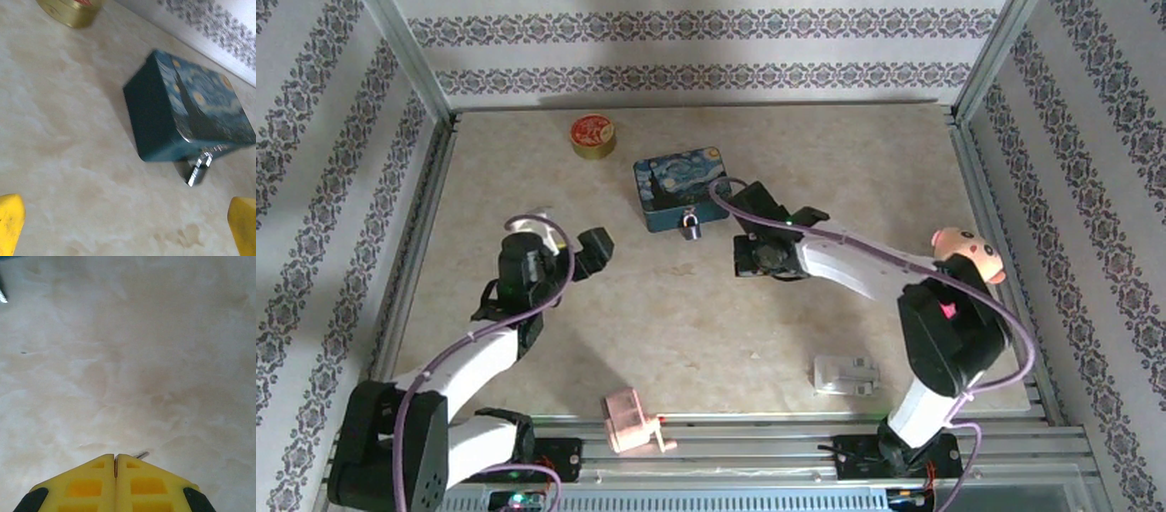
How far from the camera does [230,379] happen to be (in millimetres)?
157

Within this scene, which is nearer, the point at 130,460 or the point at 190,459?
the point at 130,460

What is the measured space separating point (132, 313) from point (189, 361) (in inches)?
2.16

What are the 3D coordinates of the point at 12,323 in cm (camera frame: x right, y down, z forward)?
(-9.0, -4.8, 15.7)

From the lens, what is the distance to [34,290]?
157 mm

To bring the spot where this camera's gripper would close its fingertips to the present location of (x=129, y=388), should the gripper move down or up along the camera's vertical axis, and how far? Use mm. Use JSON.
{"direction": "up", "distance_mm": 33}

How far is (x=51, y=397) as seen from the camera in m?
0.158

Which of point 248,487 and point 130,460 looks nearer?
point 130,460

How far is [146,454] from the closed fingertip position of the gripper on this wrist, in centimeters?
7.1

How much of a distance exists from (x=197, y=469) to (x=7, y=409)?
154 mm

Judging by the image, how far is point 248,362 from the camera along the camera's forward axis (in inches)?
6.15

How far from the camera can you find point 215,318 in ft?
0.511

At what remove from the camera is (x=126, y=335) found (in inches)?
6.17

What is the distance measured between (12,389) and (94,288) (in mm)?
100

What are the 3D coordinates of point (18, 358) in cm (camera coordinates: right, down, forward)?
(-8.5, -2.0, 15.8)

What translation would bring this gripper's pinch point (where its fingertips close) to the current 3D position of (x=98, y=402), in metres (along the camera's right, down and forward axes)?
(-0.017, -0.022, 0.065)

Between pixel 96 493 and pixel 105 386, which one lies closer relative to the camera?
pixel 96 493

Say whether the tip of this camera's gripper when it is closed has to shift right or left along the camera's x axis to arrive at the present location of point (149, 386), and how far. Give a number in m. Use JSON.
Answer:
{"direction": "right", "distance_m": 0.022}

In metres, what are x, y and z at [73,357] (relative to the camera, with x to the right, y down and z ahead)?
(-0.041, -0.020, 0.158)

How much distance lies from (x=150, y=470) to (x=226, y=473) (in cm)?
11.1

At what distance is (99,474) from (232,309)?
147 millimetres

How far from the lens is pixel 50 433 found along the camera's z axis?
159 mm

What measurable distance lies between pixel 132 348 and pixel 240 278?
9.1 cm

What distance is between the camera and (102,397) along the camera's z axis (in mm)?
158

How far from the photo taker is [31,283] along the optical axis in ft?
0.514
